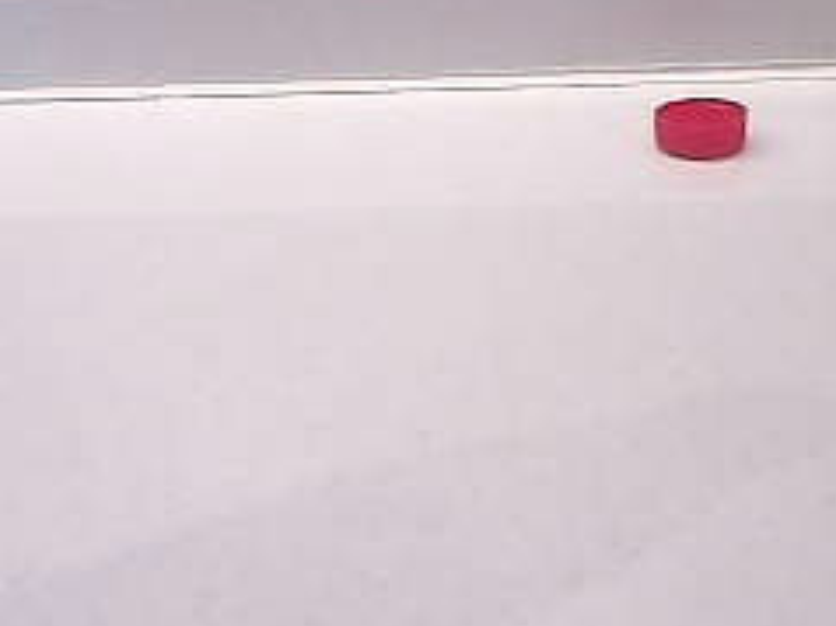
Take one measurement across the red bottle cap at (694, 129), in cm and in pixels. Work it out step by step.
Actual span ≈ 3.2 cm
Endpoints: (655, 129), (746, 129)
Apparent span = 746 - 655 = 91 px
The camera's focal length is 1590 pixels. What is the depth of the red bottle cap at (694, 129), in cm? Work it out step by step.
Depth = focal length × actual span / apparent span = 1590 × 3.2 / 91 = 55.9 cm
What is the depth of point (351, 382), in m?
0.42
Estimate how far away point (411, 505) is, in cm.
36.8
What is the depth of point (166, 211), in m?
0.55
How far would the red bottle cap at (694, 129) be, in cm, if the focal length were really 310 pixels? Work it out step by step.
Depth = focal length × actual span / apparent span = 310 × 3.2 / 91 = 10.9 cm
